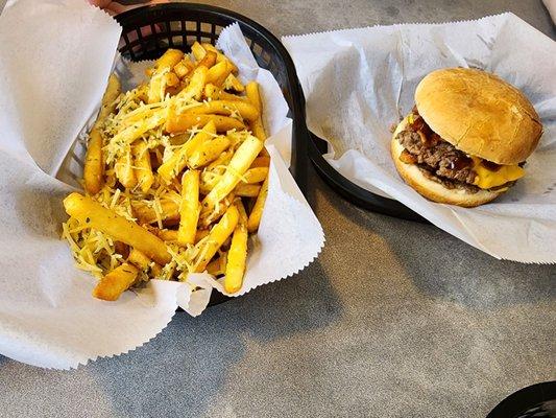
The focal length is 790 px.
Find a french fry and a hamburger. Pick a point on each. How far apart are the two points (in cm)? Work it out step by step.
French fry: pixel (97, 139), depth ≈ 56.9 cm
Hamburger: pixel (465, 137), depth ≈ 59.2 cm
Difference in the image plane ≈ 27.1 cm
Depth difference = 59.2 − 56.9 = 2.3 cm
Total distance = √(difference in the image plane² + depth difference²) = √(27.1² + 2.3²) = 27.2 cm
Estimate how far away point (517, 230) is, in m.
0.572
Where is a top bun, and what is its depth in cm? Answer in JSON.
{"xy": [479, 114], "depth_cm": 59.6}
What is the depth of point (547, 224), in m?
0.576
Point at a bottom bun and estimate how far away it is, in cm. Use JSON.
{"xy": [434, 186], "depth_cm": 60.8}
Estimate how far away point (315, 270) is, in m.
0.564
